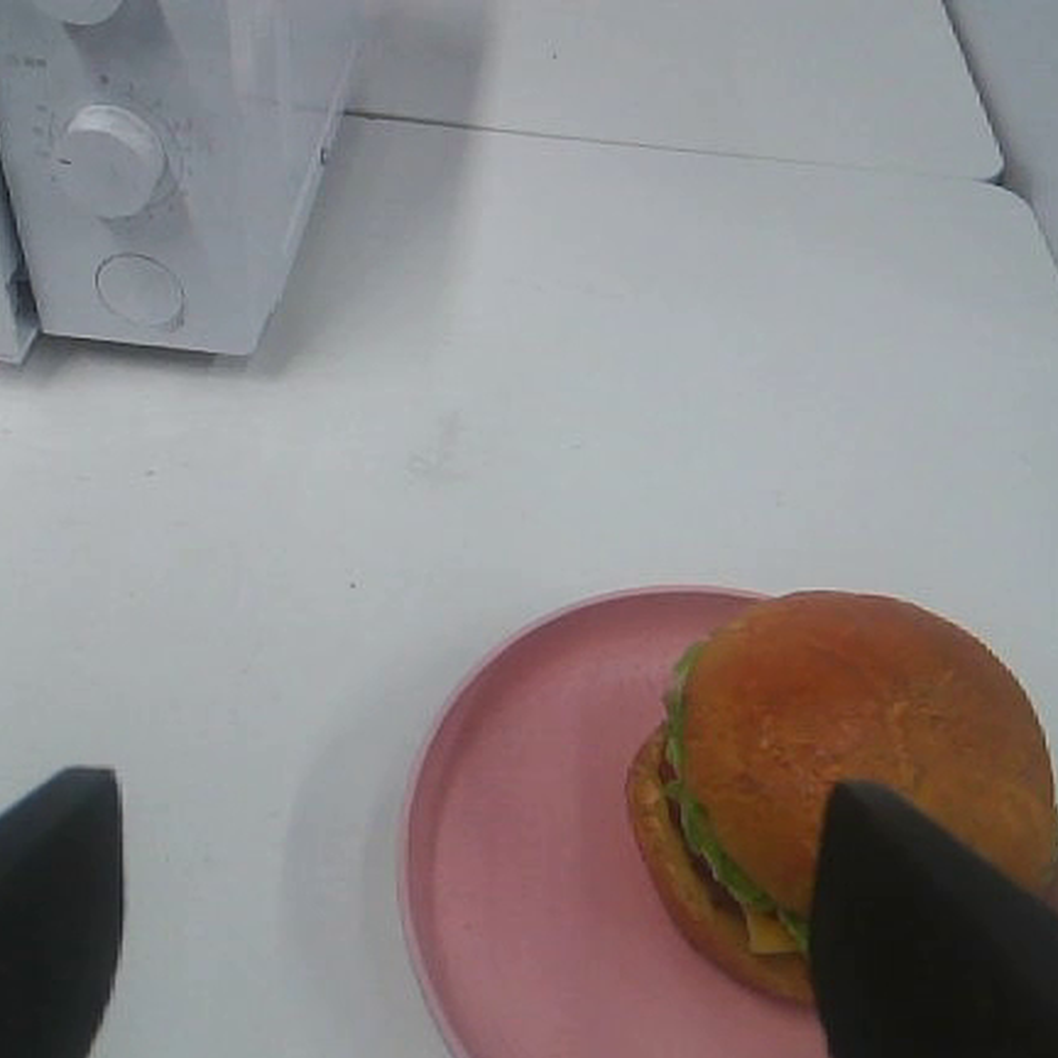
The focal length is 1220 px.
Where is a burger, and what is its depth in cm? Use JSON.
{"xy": [838, 738], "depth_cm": 31.3}
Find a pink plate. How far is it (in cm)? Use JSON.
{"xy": [520, 941], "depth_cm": 36.4}
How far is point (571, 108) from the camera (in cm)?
71.7
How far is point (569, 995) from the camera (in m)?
0.354
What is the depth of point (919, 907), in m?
0.101
